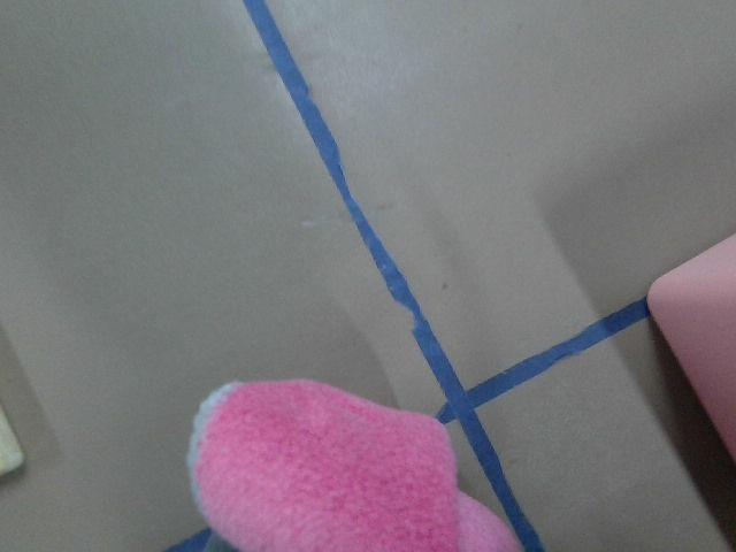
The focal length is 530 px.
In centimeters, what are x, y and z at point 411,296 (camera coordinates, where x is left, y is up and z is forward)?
(-2.6, -1.4, 33.6)

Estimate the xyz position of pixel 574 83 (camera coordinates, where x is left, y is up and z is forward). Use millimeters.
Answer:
(-129, 120, 335)

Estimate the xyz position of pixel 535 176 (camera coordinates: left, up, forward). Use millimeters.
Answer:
(-104, 61, 335)

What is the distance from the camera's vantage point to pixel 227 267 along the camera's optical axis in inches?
13.32

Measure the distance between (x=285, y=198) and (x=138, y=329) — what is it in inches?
4.94

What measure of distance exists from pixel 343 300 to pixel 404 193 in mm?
78

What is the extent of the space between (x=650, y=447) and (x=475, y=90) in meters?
0.25

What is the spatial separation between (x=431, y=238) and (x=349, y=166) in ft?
0.23

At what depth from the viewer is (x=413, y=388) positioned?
0.33 meters

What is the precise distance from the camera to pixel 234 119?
0.34 meters

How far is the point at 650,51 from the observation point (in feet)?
1.09

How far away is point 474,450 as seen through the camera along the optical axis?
13.02 inches

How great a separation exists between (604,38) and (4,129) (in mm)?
389

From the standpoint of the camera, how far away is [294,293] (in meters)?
0.34

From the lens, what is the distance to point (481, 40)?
1.110ft

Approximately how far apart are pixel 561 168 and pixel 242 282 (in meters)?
0.21

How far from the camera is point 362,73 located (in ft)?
1.12

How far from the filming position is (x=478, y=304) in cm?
33.3
